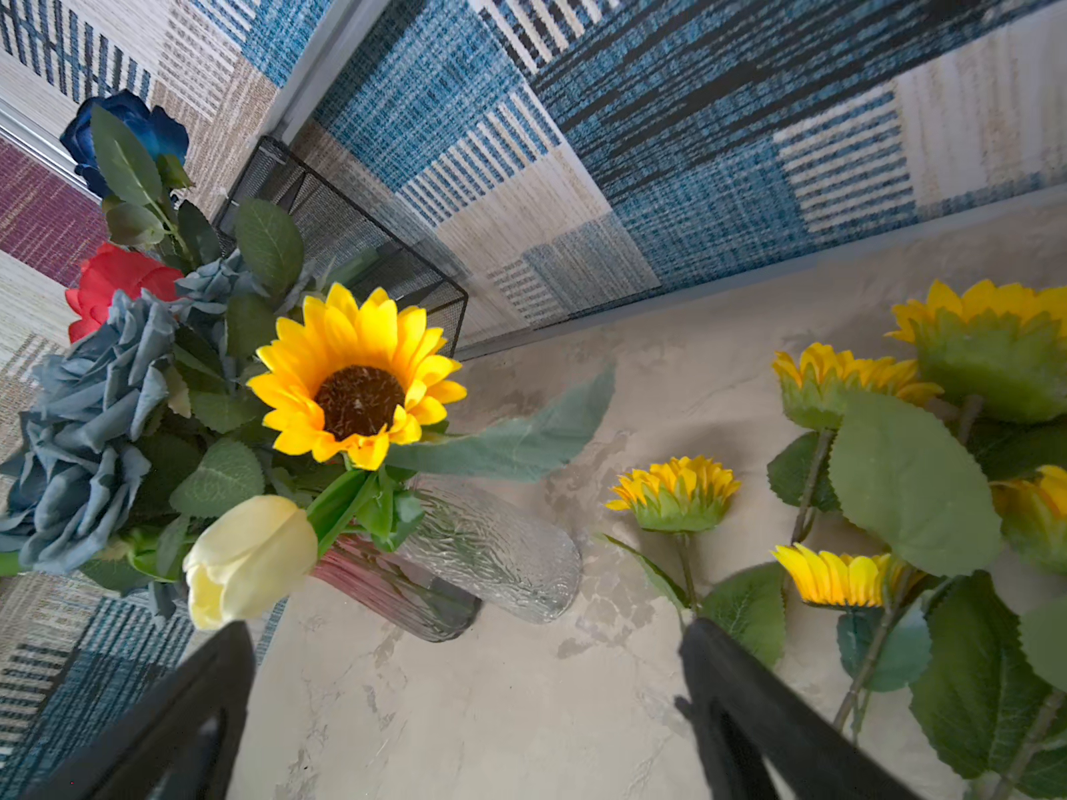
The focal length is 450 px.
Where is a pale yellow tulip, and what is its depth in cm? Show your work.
Pixel: (251, 557)
Edges: (214, 523), (277, 602)
Size in the image = √((277 - 214)² + (602 - 523)²) = 101 px
Real size ≈ 3.1 cm
Distance = focal length × real size / size in the image = 450 × 3.1 / 101 = 13.8 cm
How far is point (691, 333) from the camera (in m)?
0.448
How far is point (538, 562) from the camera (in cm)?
38.1
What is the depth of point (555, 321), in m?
0.635
